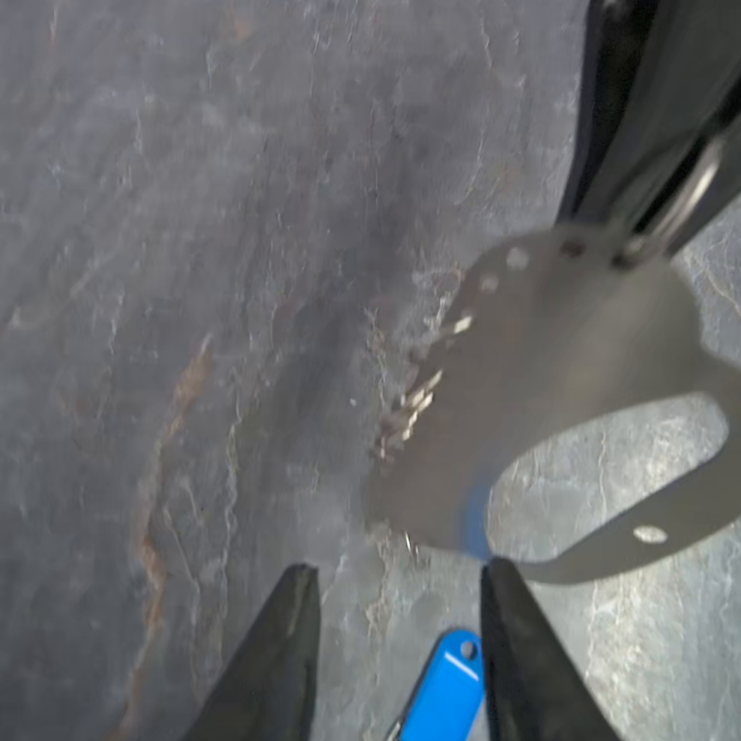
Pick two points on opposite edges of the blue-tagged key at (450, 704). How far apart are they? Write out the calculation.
Actual size ≈ 2.4 cm
Endpoints: (416, 687), (475, 717)
Apparent size = √((475 − 416)² + (717 − 687)²) = 66 px
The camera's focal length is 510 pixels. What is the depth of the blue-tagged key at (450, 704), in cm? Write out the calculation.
Depth = focal length × actual size ÷ apparent size = 510 × 2.4 ÷ 66 = 18.5 cm
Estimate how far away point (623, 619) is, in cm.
20.6
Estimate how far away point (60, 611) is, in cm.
20.8
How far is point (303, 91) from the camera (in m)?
0.332
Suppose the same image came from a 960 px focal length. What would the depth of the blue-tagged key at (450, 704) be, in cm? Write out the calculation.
Depth = focal length × actual size ÷ apparent size = 960 × 2.4 ÷ 66 = 34.9 cm
